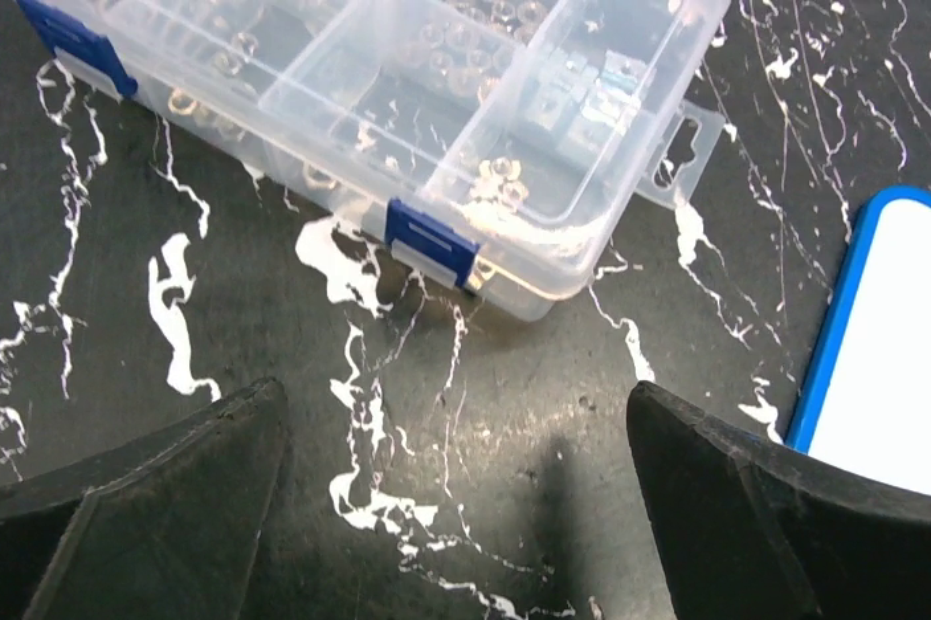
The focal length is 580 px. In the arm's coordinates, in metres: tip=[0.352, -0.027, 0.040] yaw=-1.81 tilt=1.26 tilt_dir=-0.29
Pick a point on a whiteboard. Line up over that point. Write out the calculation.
Whiteboard: at (918, 403)
Where the gripper would land: (444, 414)
Offset right in the image ≈ 0.164 m
Offset up in the image ≈ 0.007 m
Image right, in the arm's axes = (cos(yaw), sin(yaw)) = (cos(-1.81), sin(-1.81)) = (-0.237, -0.972)
Image up, in the arm's axes = (-sin(yaw), cos(yaw)) = (0.972, -0.237)
Move = offset right × image right + offset up × image up = 0.164 × (-0.237, -0.972) + 0.007 × (0.972, -0.237) = (-0.032, -0.161) m
Target = tip + move = (0.352, -0.027) + (-0.032, -0.161) = (0.320, -0.188) m
Length of the move = √((-0.032)² + (-0.161)²) = 0.164 m
Lined up before the move (within 0.02 m)? 0.164 ≥ 0.02, so no
